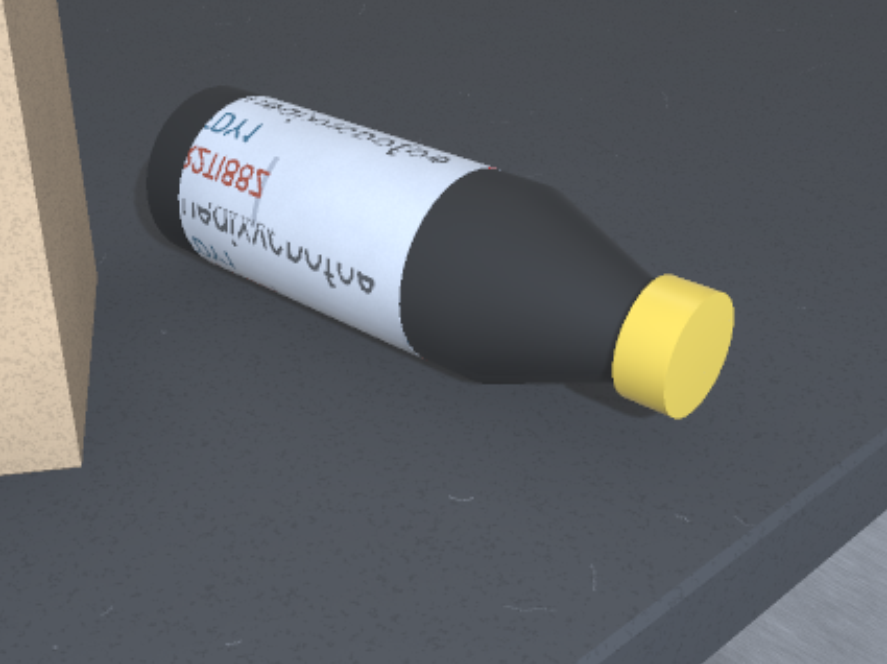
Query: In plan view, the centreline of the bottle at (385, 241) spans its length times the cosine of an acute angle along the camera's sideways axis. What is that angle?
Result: 40°
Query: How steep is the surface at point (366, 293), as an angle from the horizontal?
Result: 87°
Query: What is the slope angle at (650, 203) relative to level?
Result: 0°
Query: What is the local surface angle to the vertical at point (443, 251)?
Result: 36°
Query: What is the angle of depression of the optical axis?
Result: 30°
